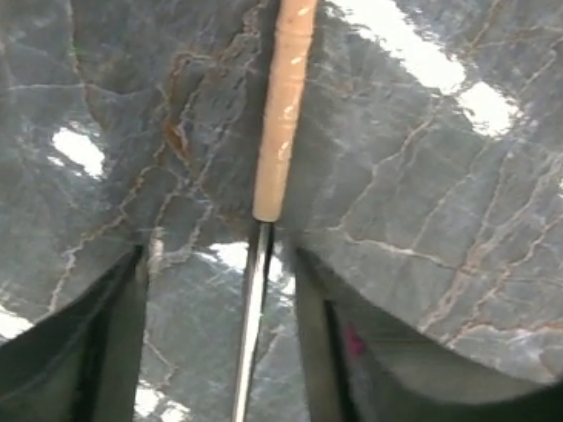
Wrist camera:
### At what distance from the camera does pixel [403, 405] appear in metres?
0.063 m.

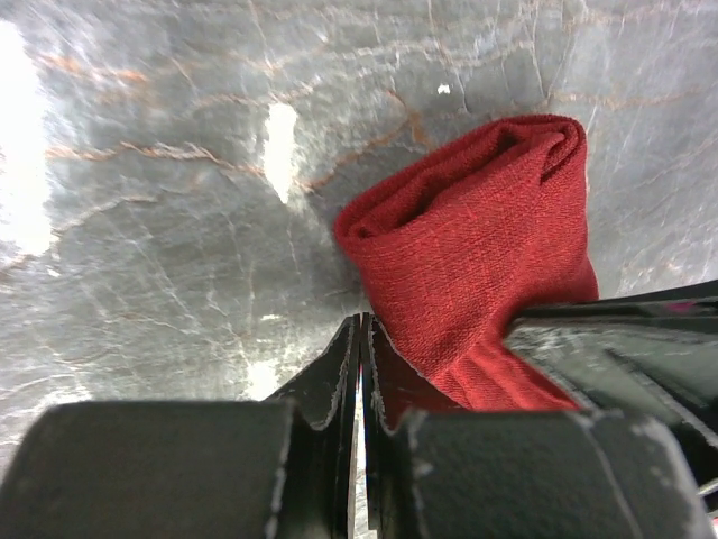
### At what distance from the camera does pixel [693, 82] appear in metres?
0.177 m.

